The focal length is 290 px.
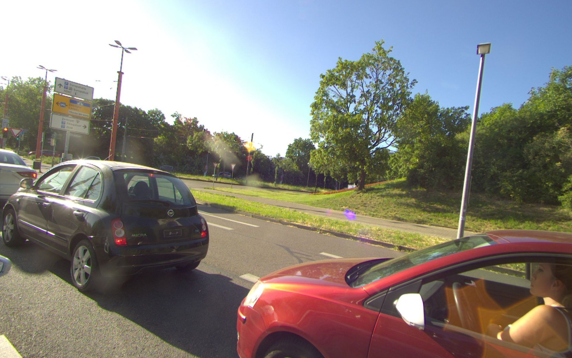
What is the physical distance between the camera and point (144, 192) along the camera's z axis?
4.65 m

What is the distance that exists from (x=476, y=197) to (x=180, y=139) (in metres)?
69.5

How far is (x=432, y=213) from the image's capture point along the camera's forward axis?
669 inches

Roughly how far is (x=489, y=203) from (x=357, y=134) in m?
10.9

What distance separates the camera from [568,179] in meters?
15.3

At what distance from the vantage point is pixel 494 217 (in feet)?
51.6

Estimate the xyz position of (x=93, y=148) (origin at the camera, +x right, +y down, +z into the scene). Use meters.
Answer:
(-43.36, -8.38, 65.82)

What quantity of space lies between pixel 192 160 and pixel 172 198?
243 ft

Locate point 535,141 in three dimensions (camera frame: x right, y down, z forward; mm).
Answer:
(15518, -2734, 18413)

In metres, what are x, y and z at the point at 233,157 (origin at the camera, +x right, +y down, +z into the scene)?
(-14.01, -7.44, 76.37)

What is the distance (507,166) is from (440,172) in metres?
3.63

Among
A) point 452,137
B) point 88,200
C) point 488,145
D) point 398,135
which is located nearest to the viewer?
point 88,200

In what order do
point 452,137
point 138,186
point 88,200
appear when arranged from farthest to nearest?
point 452,137
point 138,186
point 88,200

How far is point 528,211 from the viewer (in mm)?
15747

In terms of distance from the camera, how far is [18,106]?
65555mm

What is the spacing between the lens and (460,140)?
75.4 ft

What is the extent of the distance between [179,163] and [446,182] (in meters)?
65.3

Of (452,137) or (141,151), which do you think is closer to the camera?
(452,137)

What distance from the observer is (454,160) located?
64.9 feet

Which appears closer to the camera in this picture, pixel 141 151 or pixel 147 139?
pixel 147 139

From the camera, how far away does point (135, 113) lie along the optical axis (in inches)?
2581

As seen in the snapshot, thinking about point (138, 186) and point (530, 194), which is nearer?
point (138, 186)

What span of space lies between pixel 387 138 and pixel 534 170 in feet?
33.6
